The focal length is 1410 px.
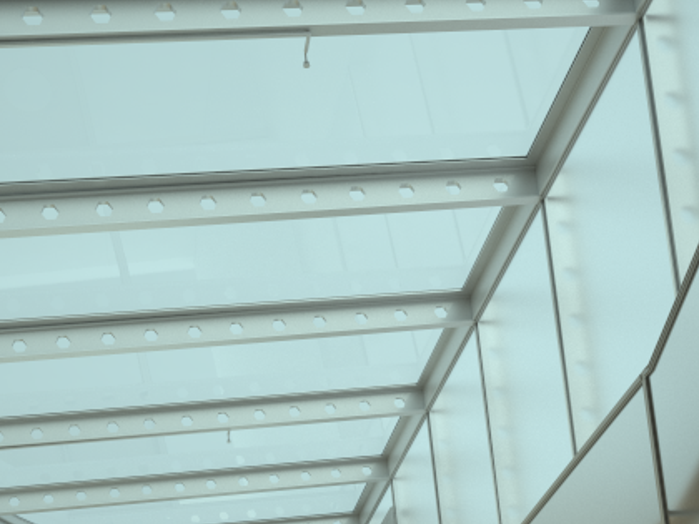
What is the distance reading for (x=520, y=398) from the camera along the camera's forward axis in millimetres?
9749

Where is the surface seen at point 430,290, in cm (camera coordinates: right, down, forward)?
(58, 20, 1083)

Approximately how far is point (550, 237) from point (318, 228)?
152cm

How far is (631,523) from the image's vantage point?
3442mm

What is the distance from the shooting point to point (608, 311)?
26.8ft

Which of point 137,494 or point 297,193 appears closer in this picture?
point 297,193

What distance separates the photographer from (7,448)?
38.2 ft

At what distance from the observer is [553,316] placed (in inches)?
358

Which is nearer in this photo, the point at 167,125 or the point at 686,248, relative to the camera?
the point at 686,248

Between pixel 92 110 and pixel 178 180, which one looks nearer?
pixel 92 110

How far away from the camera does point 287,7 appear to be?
7743mm

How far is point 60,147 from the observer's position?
27.8 ft

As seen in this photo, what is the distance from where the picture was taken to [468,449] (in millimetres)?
11045

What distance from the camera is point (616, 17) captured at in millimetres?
7877

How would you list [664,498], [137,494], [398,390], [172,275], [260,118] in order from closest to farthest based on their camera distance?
[664,498] → [260,118] → [172,275] → [398,390] → [137,494]

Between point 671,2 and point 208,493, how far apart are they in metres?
7.37

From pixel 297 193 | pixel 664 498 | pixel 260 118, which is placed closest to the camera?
pixel 664 498

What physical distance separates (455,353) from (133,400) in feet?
8.52

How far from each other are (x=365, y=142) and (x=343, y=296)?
1968 mm

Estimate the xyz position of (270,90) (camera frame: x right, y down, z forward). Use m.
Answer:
(-0.41, -0.84, 8.35)

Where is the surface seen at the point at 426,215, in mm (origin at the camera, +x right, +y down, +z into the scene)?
(502, -276, 9835)

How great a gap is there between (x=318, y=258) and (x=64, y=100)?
2.48 meters

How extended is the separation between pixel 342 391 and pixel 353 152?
362cm
